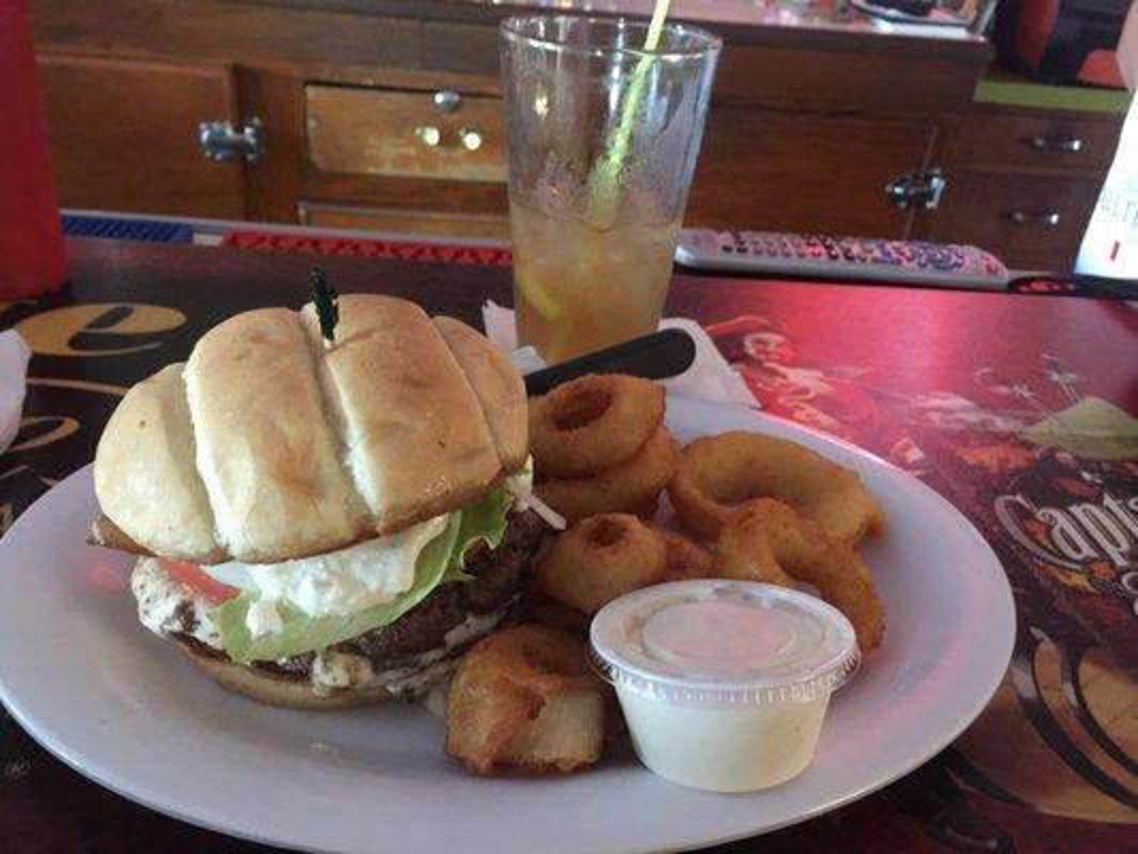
**In this image, which is closer: the plastic dipping cup or the onion ring at (769,477)?**
the plastic dipping cup

**Could you tell me whether the hamburger would fit into a gap 60 millimetres wide?**
no

**What's the biggest dimension of the onion ring at (769,477)? A rough figure will do.**
69 millimetres

**Tell me how wide the plastic dipping cup is. A rough figure will do.**
64 millimetres

**Distance, the plastic dipping cup at (724,677) to the clear drinking glass at (596,169)? A rough figure will do.**
269 millimetres

